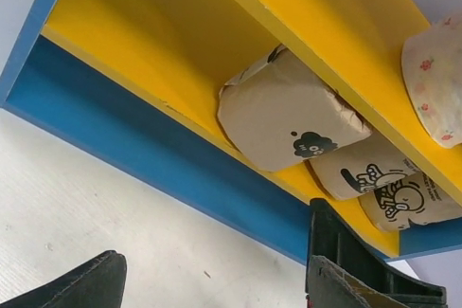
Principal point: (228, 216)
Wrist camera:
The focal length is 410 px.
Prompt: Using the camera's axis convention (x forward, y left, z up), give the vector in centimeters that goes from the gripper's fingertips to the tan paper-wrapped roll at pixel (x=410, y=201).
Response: (32.7, -21.7, 3.5)

